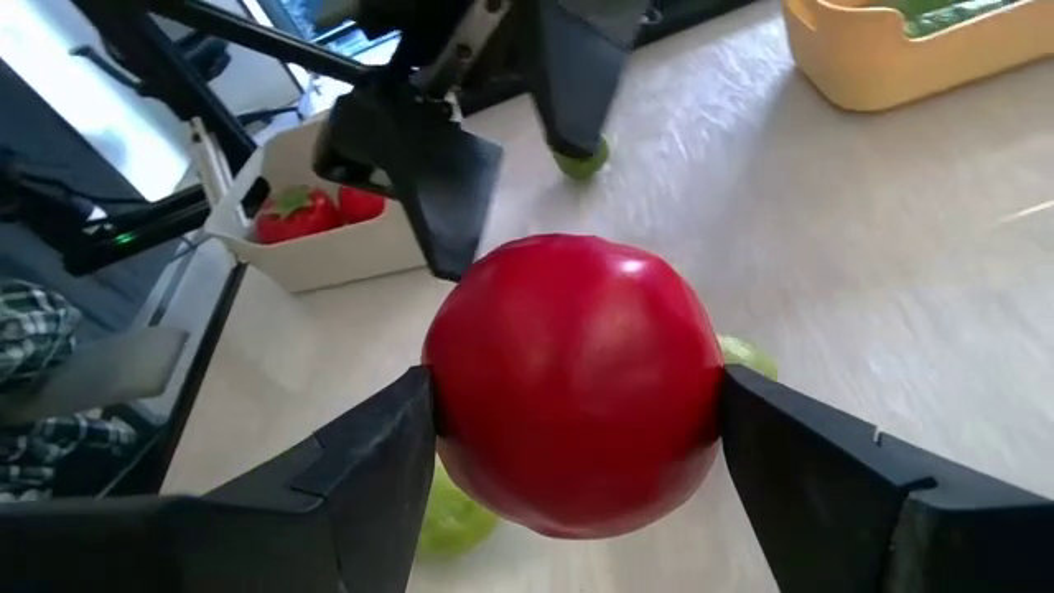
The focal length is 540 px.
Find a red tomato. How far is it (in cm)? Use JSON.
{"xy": [572, 353], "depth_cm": 9.5}
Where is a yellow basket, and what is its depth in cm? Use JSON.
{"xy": [876, 68], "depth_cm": 33.2}
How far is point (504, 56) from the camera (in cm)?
19.1
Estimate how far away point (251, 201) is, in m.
0.486
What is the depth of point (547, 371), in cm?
9.5
